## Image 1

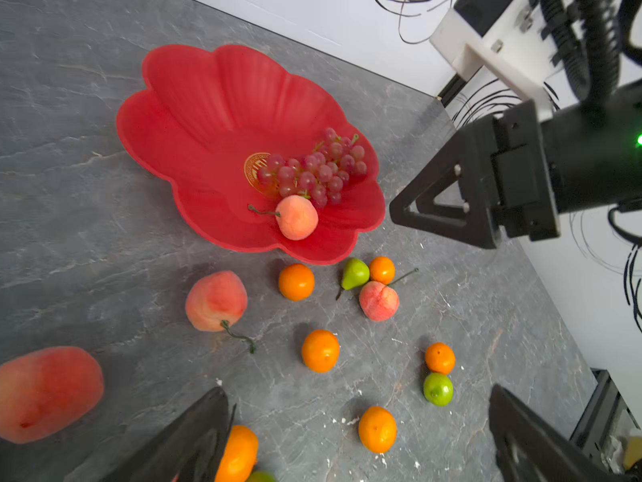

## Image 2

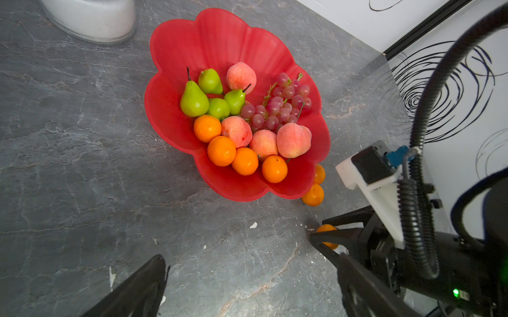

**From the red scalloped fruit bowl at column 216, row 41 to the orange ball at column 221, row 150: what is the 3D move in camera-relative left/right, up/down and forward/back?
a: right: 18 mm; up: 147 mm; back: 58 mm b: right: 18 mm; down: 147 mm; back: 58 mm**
b: right: 18 mm; down: 147 mm; back: 58 mm

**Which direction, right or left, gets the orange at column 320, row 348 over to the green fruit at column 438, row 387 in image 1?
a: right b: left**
a: right

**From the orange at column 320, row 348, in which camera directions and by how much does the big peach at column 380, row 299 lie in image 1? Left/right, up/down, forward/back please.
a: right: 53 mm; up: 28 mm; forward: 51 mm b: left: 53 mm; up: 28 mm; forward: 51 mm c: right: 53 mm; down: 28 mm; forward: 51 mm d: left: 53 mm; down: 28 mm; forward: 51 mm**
a: right: 53 mm; up: 28 mm; forward: 51 mm

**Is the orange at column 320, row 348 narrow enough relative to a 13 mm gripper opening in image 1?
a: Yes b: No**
b: No

